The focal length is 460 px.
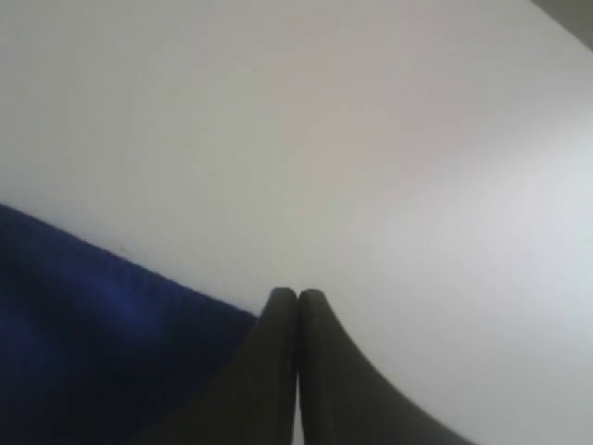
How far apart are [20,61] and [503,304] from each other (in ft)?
0.56

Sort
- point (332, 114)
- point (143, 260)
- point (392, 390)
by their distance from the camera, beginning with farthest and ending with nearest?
point (332, 114) > point (143, 260) > point (392, 390)

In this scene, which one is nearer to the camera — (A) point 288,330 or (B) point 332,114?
(A) point 288,330

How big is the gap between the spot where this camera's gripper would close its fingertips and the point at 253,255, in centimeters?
2.6

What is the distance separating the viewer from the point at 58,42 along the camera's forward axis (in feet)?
0.43

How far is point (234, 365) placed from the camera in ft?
0.26

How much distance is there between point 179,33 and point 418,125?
0.290ft

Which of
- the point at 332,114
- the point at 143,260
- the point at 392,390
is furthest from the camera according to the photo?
the point at 332,114

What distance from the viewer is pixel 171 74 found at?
14.1cm

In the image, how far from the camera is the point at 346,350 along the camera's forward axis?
0.09 m

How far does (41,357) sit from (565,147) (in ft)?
0.66

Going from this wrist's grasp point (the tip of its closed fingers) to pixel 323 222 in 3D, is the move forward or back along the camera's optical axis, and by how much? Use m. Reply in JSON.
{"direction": "forward", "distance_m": 0.026}

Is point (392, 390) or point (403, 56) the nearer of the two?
point (392, 390)

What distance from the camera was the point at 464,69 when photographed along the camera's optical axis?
0.597ft

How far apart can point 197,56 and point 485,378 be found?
14.0cm

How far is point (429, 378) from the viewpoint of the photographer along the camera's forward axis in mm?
145

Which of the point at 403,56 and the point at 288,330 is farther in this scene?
the point at 403,56

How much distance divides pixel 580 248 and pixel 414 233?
0.07 metres

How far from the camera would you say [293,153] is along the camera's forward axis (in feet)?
0.49

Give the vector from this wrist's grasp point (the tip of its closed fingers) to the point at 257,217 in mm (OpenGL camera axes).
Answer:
(-11, 28, -19)

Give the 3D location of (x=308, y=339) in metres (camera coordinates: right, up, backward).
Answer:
(0.003, -0.027, -0.090)

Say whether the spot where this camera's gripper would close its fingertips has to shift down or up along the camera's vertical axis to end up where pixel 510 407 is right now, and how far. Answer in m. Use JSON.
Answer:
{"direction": "down", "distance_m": 0.035}

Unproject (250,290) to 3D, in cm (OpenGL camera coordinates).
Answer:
(-1.3, -2.5, -13.3)

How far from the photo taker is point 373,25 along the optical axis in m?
0.17

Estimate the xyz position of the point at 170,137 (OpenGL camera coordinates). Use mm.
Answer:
(-37, 20, -136)

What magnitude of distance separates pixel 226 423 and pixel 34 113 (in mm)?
103

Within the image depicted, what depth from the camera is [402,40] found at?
6.90 inches
